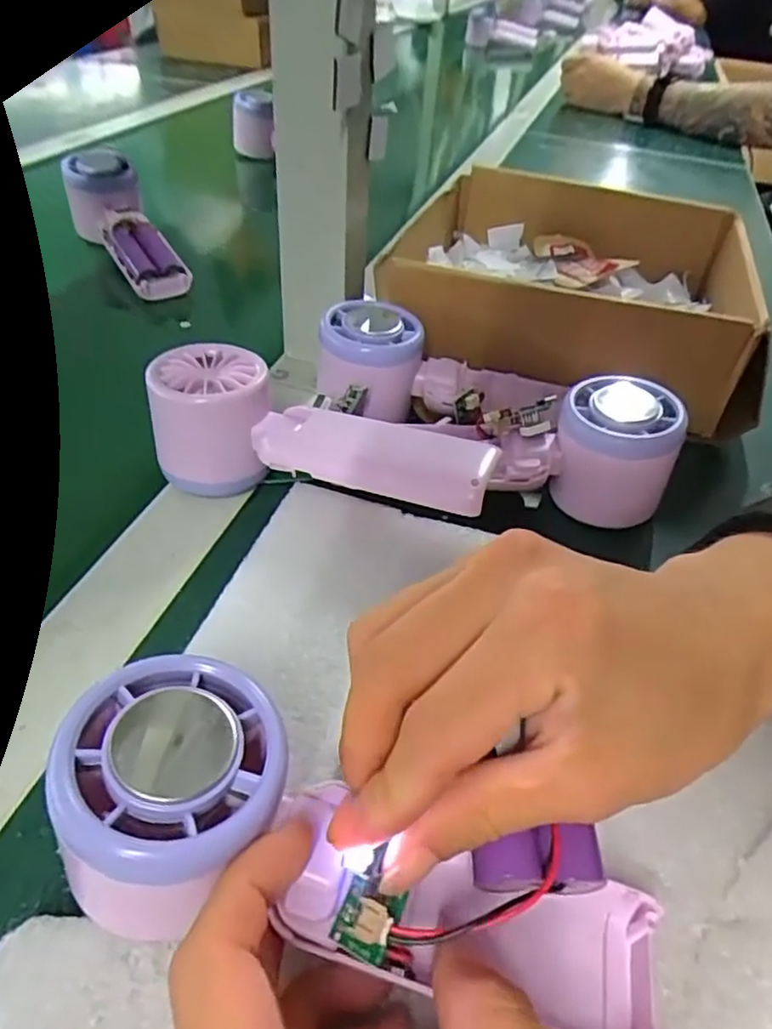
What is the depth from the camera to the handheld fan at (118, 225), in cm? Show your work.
Edges: (78, 151), (161, 301)
Actual span across the line of sight ≈ 13.1 cm
Apparent span = sqrt((161 - 78)^2 + (301 - 151)^2) = 171 px
Focal length ≈ 660 px
Distance from the camera = focal length * actual span / apparent span = 660 * 13.1 / 171 = 50.6 cm
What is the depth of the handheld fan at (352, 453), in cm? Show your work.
Edges: (150, 422), (498, 448)
Actual span across the line of sight ≈ 16.1 cm
Apparent span = sqrt((498 - 150)^2 + (448 - 422)^2) = 349 px
Distance from the camera = focal length * actual span / apparent span = 660 * 16.1 / 349 = 30.4 cm
